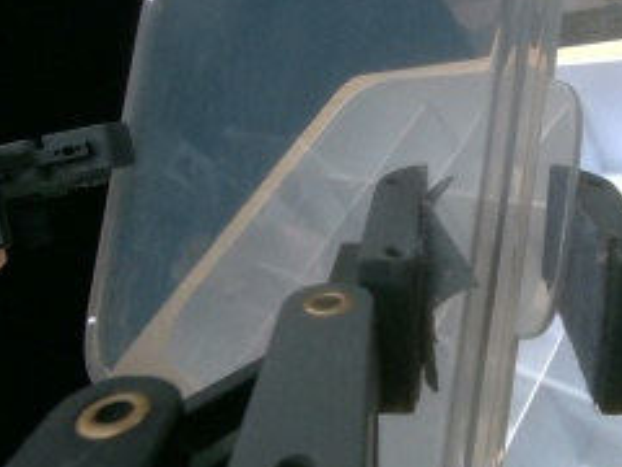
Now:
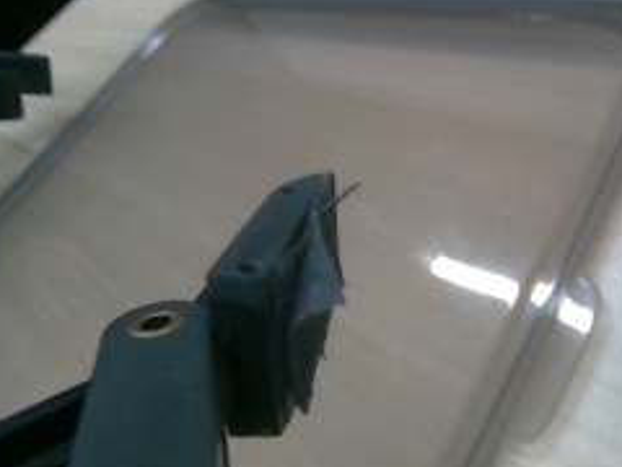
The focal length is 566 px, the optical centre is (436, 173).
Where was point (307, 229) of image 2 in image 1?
on the gripper
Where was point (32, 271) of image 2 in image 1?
out of view
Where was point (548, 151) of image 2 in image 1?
out of view
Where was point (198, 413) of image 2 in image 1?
on the gripper
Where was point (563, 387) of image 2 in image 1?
out of view
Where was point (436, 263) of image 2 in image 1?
out of view
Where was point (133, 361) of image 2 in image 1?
on the gripper
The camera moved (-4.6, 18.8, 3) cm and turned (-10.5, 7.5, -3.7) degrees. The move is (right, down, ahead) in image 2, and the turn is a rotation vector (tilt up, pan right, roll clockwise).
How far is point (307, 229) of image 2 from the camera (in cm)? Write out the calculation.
Same point in image 1: it moves with the camera, so can't triangulate
Estimated depth ≈ 8.4 cm
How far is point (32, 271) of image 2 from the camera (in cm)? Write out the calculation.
Same point in image 1: out of view, so can't triangulate
Estimated depth ≈ 26.4 cm
